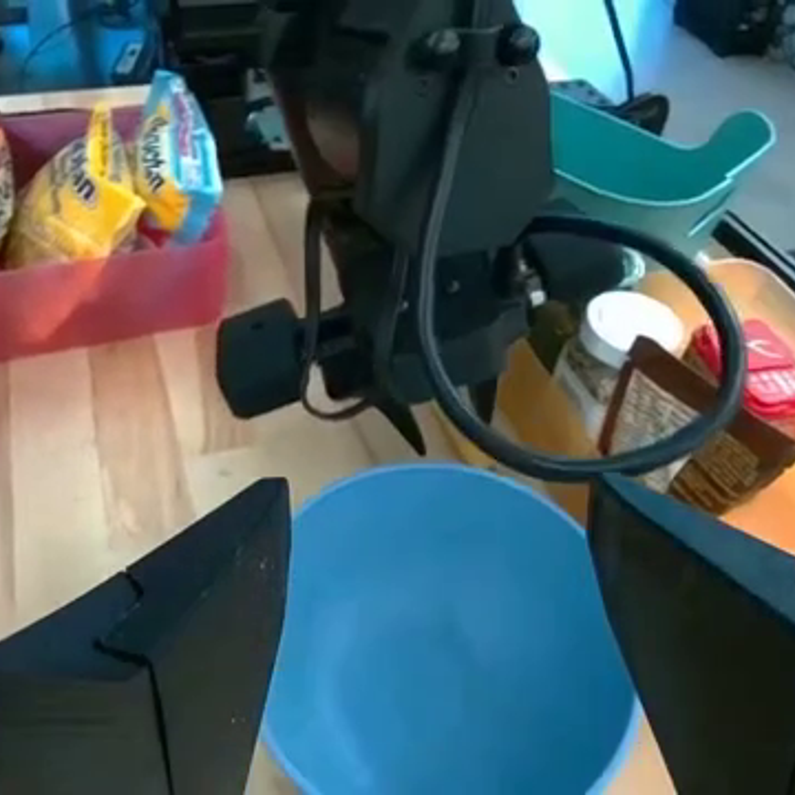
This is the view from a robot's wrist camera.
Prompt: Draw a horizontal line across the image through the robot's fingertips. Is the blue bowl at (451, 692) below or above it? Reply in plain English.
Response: The blue bowl at (451, 692) appears below the robot's fingertips in the image.

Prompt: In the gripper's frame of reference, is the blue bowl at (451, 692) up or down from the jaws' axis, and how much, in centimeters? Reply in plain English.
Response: Looks like 17.4 cm down.

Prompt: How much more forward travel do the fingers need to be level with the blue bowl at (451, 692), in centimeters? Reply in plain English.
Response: Estimated 14.9 cm.

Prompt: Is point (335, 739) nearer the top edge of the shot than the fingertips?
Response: No.

